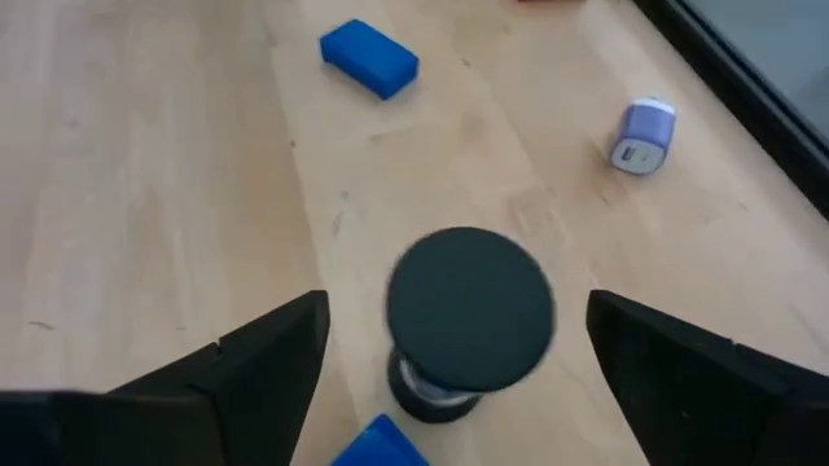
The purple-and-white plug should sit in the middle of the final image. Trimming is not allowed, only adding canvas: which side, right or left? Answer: right
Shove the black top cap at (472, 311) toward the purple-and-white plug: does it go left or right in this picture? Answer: right
